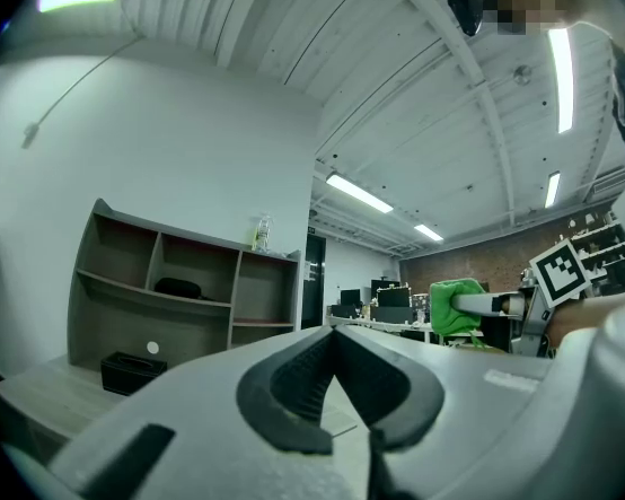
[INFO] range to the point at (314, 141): 121.0 cm.
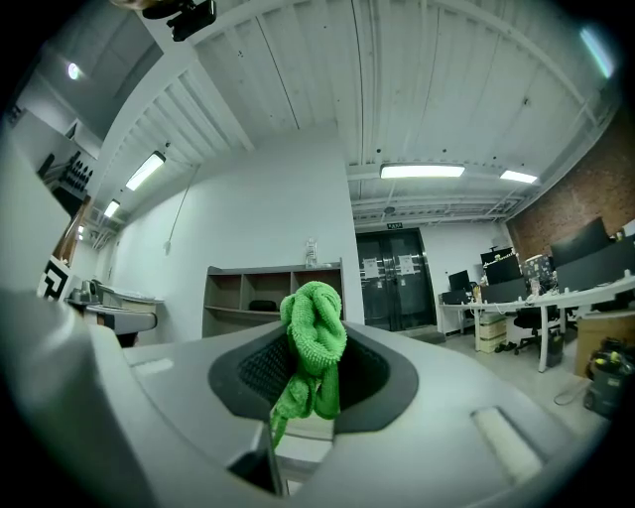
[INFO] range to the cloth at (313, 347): 7.1 cm.
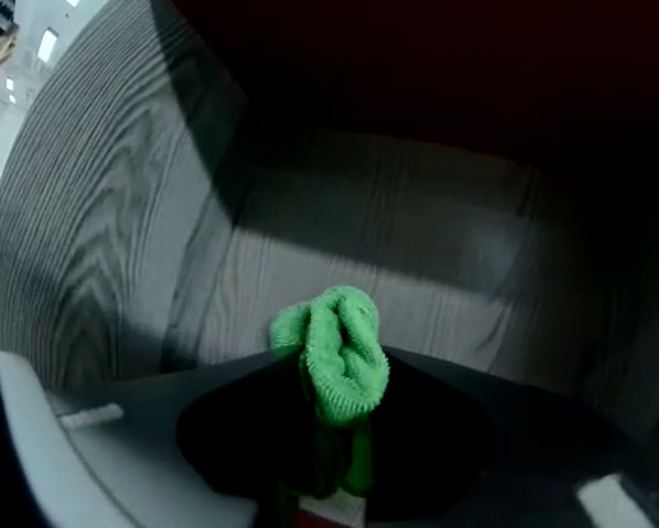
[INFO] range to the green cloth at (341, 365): 7.7 cm.
